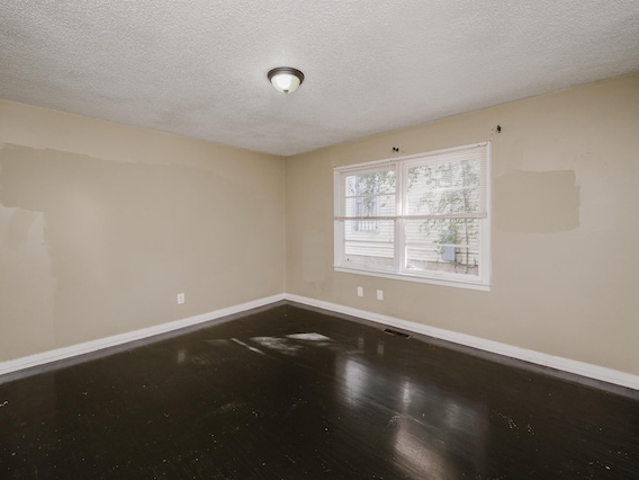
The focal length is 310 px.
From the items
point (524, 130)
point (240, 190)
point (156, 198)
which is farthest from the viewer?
point (240, 190)

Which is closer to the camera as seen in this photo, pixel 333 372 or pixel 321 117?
pixel 333 372

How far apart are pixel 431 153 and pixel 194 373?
332cm

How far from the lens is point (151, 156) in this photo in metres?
3.61

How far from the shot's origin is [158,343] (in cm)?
340

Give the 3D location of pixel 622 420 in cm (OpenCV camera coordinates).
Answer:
(201, 120, 201)

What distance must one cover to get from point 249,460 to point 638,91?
378cm

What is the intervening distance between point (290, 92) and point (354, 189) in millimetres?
2056

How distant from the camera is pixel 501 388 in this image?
7.94ft

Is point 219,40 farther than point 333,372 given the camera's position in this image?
No

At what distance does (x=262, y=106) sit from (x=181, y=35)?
1.12 metres

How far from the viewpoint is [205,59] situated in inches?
83.2

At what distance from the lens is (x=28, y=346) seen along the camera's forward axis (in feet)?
9.35

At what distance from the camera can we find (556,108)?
2.70 metres

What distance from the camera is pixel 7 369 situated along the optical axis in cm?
274

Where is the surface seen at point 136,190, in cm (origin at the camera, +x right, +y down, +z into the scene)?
(-210, -56, 351)

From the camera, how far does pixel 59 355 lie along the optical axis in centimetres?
300

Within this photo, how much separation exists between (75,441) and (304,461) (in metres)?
1.41

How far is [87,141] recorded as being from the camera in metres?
3.16

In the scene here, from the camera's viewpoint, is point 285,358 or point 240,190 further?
point 240,190

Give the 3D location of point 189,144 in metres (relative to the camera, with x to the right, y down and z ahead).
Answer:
(-1.68, -1.23, 3.95)

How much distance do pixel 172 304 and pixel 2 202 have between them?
1.88m

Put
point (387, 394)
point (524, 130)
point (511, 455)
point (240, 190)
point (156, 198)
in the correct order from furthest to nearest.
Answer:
1. point (240, 190)
2. point (156, 198)
3. point (524, 130)
4. point (387, 394)
5. point (511, 455)
